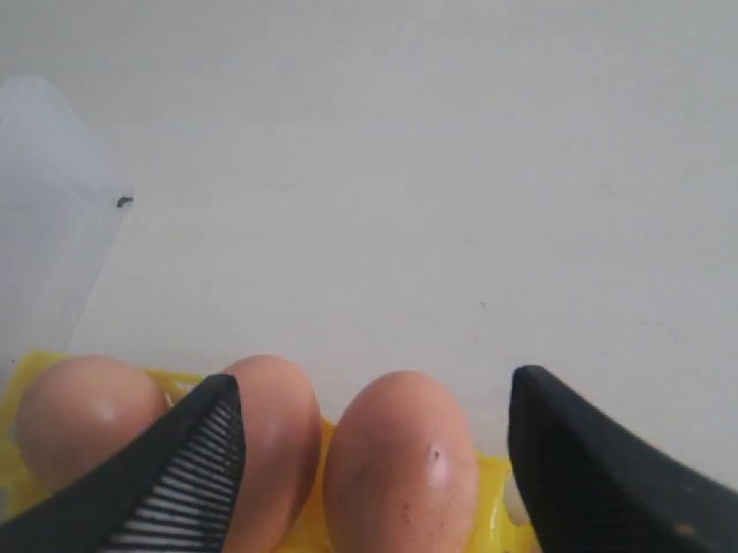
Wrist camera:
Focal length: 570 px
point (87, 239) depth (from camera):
26.5 cm
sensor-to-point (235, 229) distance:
27.0 cm
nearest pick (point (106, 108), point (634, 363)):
Point (634, 363)
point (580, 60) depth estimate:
30.2 cm
